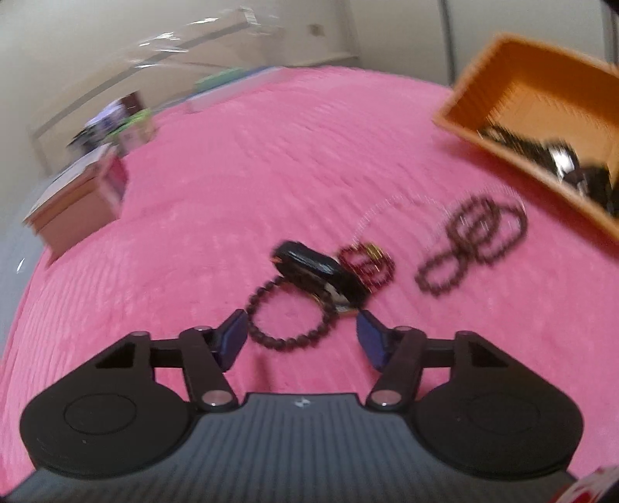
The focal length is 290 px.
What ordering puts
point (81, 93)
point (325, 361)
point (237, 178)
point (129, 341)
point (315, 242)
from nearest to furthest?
point (129, 341) < point (325, 361) < point (315, 242) < point (237, 178) < point (81, 93)

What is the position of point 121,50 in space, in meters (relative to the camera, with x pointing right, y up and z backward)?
(-1.086, 1.157, -1.171)

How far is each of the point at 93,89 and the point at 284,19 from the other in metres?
1.311

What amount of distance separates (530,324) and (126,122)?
3.324 feet

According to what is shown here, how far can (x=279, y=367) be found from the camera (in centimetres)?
16.8

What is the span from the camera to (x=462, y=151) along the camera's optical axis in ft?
1.004

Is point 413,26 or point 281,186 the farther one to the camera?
point 413,26

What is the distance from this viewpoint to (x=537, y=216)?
20.0cm

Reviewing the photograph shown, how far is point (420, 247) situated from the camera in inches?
8.35

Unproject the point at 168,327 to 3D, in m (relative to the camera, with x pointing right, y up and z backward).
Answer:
(-0.111, -0.068, -0.212)

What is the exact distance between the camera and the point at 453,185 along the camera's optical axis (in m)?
0.261

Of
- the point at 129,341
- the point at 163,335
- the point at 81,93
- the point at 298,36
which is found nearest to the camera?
the point at 129,341

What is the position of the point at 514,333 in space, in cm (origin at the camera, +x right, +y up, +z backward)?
(13.0, -5.5, -13.6)

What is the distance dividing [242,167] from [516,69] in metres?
0.443

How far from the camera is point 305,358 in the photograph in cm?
16.8

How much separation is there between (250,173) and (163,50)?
5.200 feet

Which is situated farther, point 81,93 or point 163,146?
point 81,93

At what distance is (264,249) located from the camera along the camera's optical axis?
0.839 feet

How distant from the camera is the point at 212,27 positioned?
4.367ft

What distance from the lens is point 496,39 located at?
10.17 inches

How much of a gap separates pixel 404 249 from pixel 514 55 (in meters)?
0.354

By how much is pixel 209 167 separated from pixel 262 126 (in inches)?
6.27

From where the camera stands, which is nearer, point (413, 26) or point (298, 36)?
point (413, 26)
